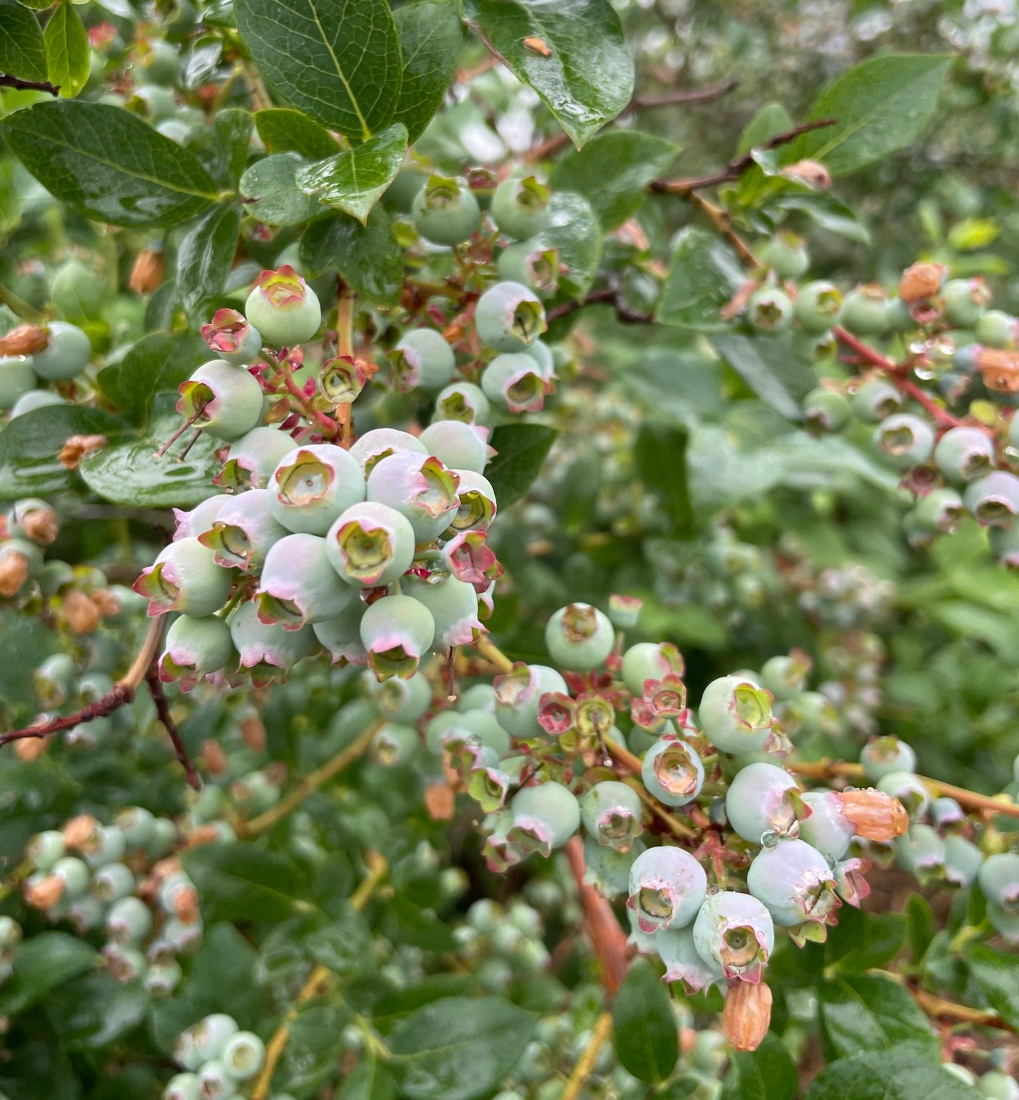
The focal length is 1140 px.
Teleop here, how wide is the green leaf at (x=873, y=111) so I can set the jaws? 0.7 inches
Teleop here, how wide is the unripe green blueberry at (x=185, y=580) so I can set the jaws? 0.5 inches
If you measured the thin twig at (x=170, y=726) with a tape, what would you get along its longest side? 0.8 inches
